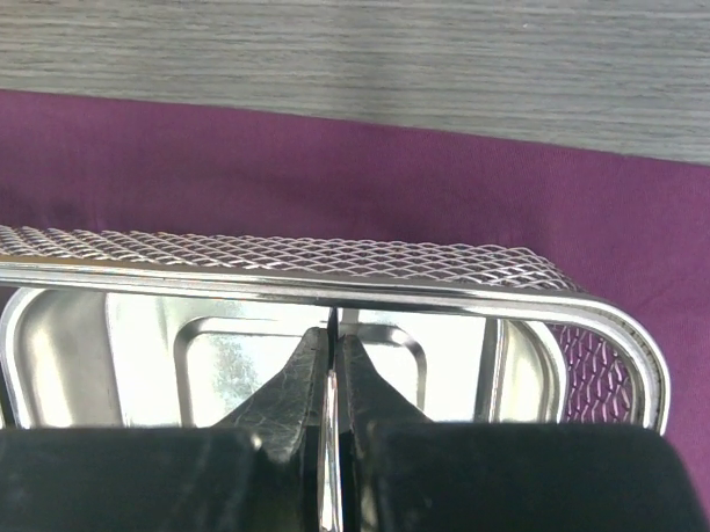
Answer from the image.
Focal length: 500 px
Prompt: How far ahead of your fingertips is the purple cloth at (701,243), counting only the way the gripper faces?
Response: 1.3 inches.

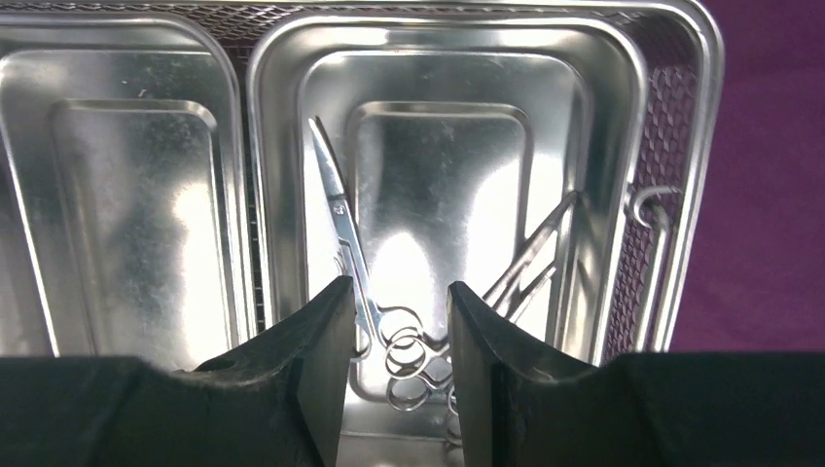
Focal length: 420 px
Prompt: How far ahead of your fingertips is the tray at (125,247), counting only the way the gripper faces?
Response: 2.7 inches.

